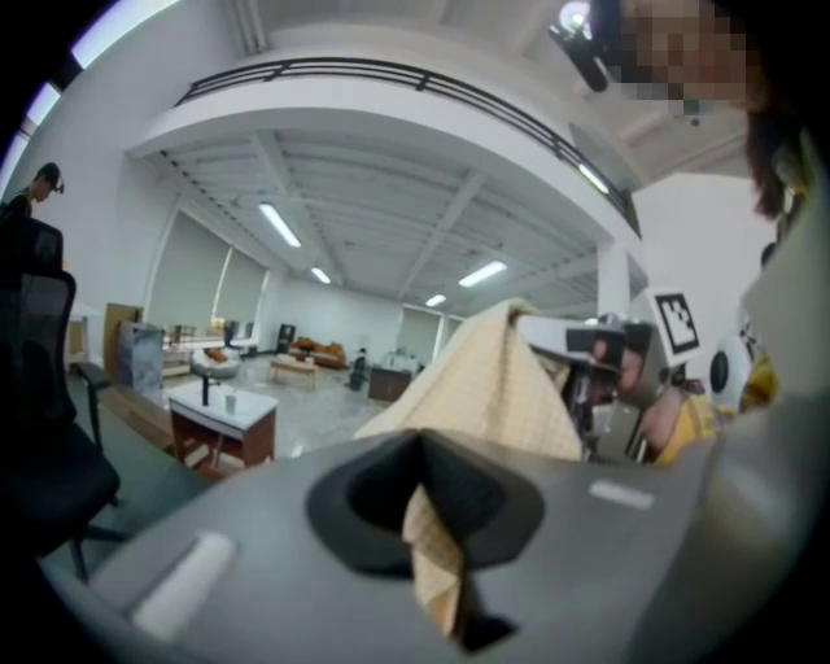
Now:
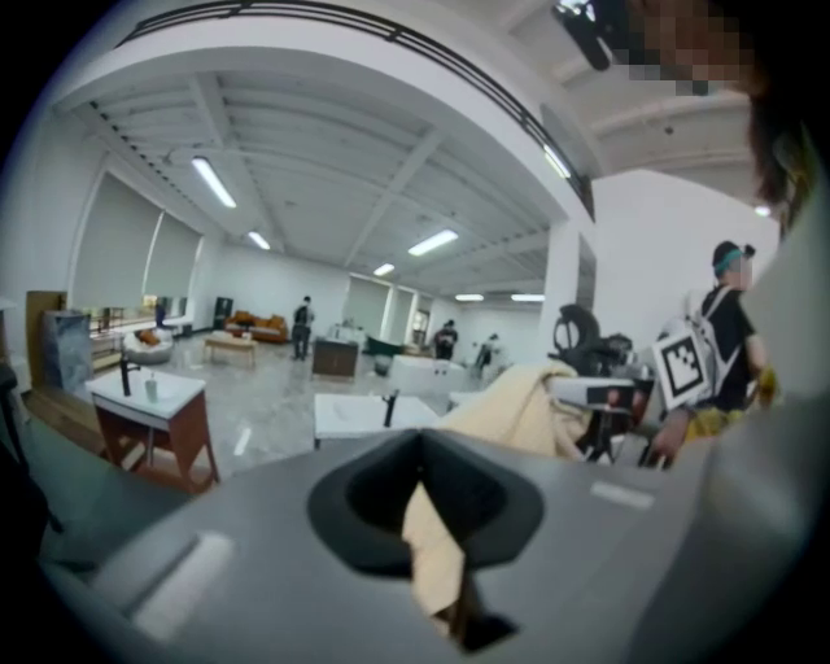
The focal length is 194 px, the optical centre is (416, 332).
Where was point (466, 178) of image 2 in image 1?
[510, 211]
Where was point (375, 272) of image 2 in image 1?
[427, 303]
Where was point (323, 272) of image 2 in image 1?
[379, 304]
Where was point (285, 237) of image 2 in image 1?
[344, 273]
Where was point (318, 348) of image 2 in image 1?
[373, 374]
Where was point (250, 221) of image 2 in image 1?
[312, 258]
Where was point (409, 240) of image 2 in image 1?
[459, 272]
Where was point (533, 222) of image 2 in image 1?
[580, 246]
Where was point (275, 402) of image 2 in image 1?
[332, 423]
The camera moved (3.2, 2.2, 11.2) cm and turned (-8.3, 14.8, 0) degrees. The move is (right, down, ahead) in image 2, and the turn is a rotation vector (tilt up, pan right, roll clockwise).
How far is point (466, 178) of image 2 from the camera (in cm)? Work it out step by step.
In image 1: (510, 211)
Lens distortion: too large to triangulate
Depth by eye ~ 167.6 cm
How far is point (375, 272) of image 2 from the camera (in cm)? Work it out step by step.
In image 1: (427, 303)
Lens distortion: small
With the camera's turn undone = (427, 303) rotated by (8.3, -14.8, 0) degrees = (376, 272)
Shift in x = 376 - 375 = 1 px, too small to triangulate
Depth by eye ~ 481.8 cm
